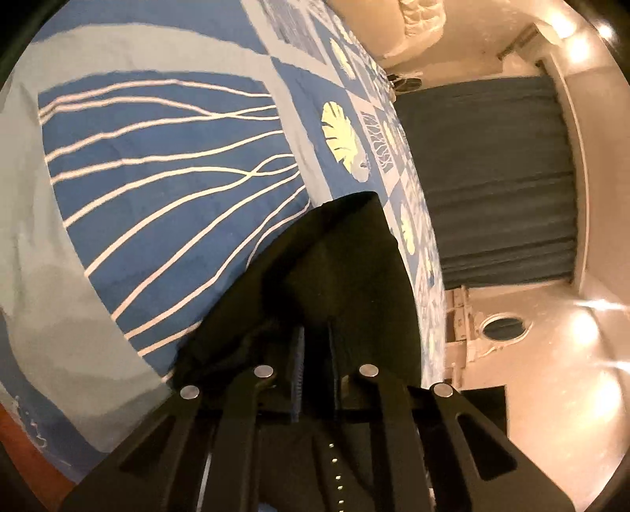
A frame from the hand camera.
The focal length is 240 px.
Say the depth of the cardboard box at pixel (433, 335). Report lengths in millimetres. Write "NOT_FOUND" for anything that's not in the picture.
NOT_FOUND
Find which of the spot at (458, 123) and the spot at (178, 124) lies farther from the camera.
The farther one is the spot at (458, 123).
